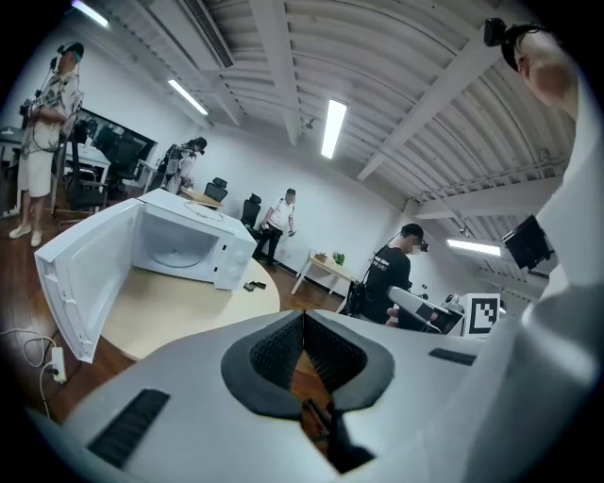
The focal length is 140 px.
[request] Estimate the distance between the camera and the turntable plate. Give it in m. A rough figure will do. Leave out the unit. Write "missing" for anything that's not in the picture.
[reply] 0.5
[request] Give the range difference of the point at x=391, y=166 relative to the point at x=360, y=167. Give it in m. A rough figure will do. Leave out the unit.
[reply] -0.6
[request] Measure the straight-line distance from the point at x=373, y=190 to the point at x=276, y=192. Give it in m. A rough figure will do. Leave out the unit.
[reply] 2.2
